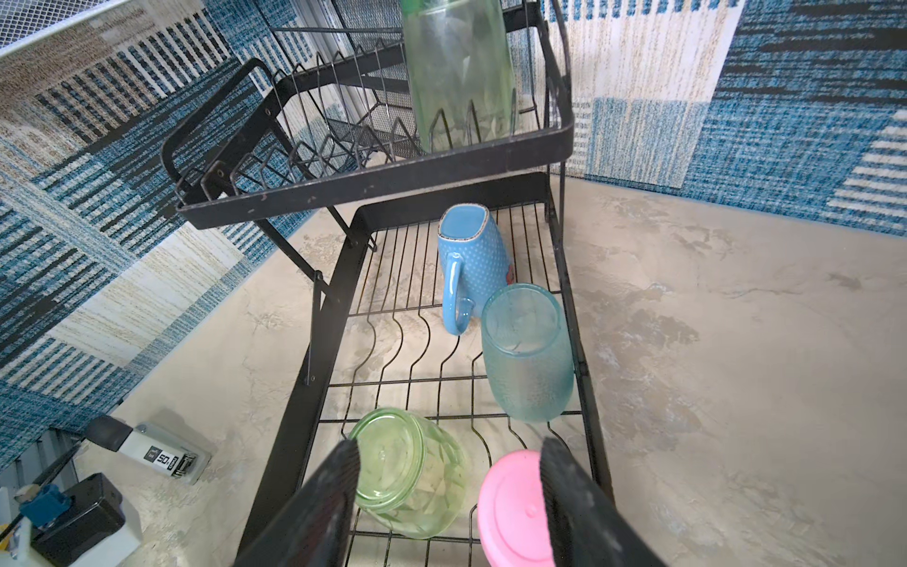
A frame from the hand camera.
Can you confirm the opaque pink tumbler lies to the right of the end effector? Yes
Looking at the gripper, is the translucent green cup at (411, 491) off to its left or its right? Left
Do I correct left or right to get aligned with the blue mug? Right
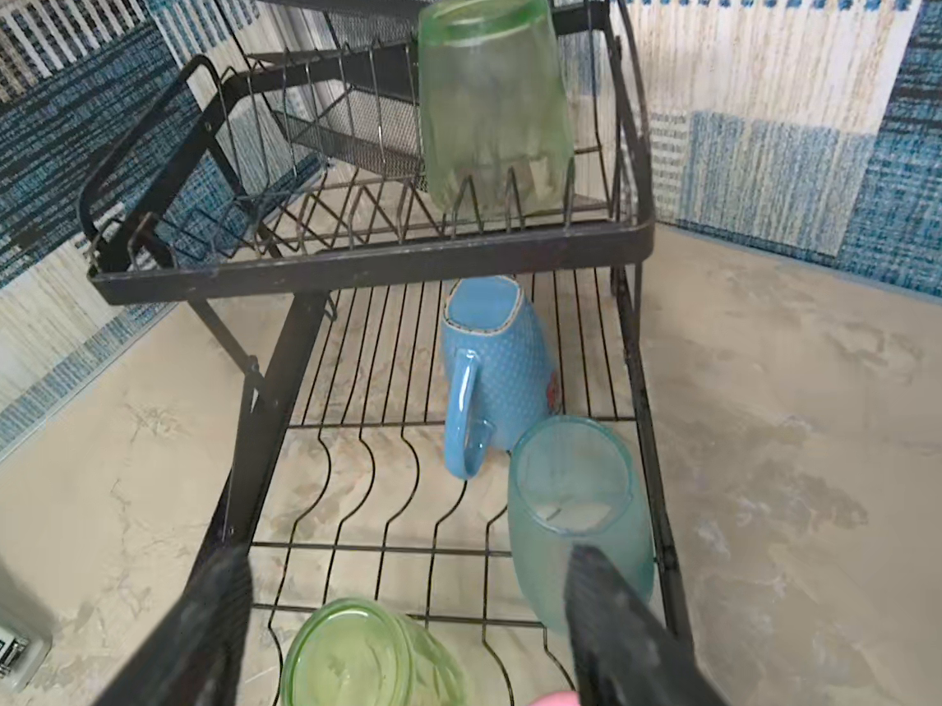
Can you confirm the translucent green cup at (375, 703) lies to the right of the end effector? No
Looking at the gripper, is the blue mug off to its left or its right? Right
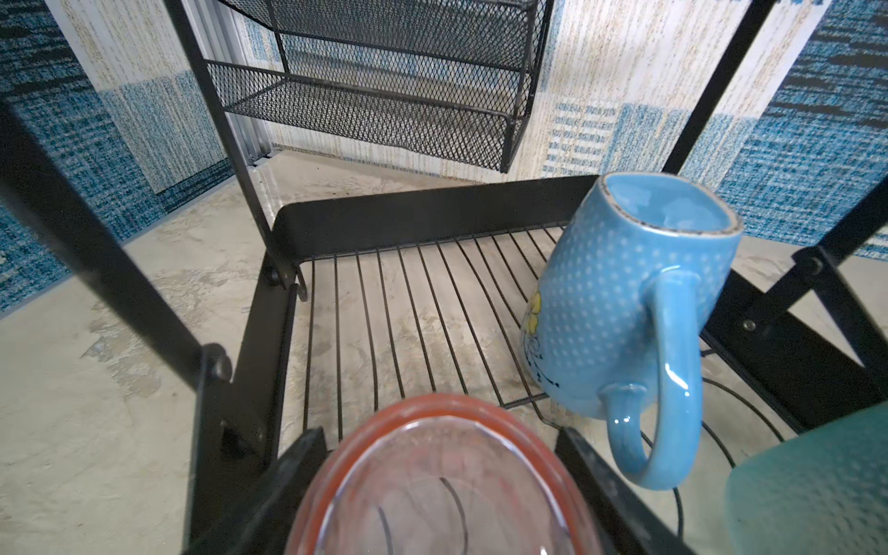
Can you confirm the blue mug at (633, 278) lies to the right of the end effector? Yes
